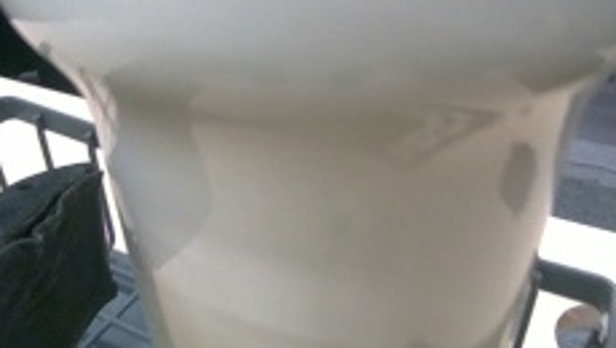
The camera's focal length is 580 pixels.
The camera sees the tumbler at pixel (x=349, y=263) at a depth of 77 millimetres.
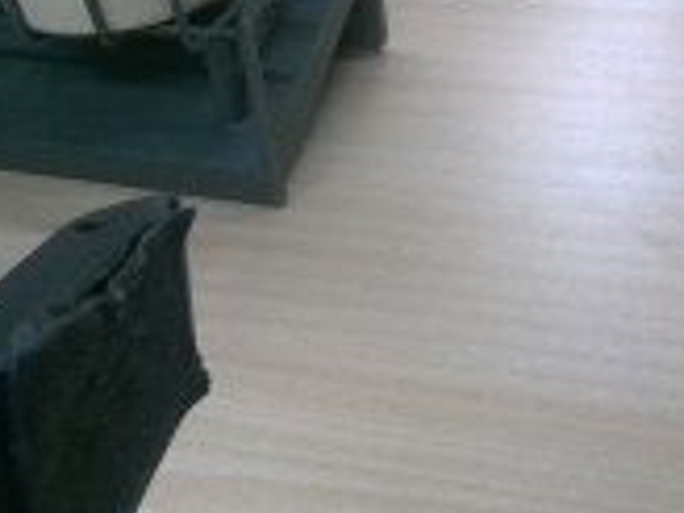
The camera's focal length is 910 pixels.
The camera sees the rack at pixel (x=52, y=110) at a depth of 294 millimetres.
